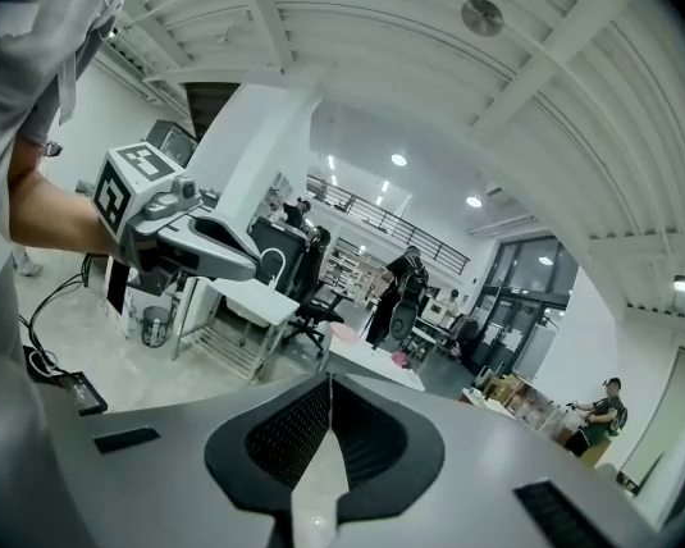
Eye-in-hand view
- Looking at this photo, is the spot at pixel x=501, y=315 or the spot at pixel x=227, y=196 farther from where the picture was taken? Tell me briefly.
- The spot at pixel x=501, y=315, by depth.
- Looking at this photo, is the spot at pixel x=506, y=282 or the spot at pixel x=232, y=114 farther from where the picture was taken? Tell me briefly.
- The spot at pixel x=506, y=282, by depth.
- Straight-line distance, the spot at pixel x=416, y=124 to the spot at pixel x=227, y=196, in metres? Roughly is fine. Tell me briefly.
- Estimated: 1.7 metres.
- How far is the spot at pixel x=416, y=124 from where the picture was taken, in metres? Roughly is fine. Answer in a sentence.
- That's 1.4 metres.
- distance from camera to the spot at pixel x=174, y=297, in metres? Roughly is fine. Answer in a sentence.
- The spot at pixel x=174, y=297 sits about 1.4 metres away.
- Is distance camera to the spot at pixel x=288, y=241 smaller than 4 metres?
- yes
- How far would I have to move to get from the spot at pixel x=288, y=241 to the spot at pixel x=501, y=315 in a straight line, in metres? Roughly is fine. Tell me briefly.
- Looks like 6.1 metres.
